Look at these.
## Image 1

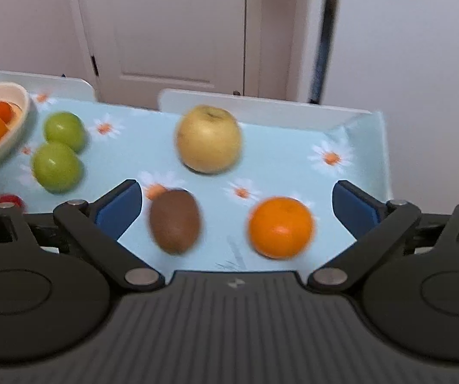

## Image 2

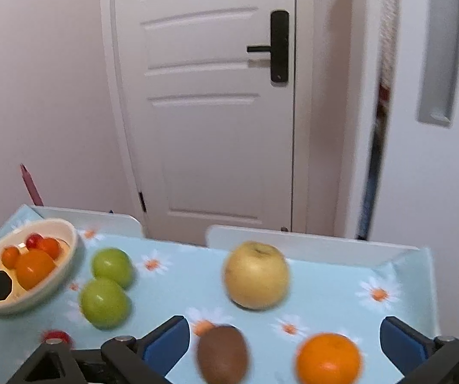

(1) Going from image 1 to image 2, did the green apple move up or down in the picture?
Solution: Down
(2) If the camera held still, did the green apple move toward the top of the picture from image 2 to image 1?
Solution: Yes
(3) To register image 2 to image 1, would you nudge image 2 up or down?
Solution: Up
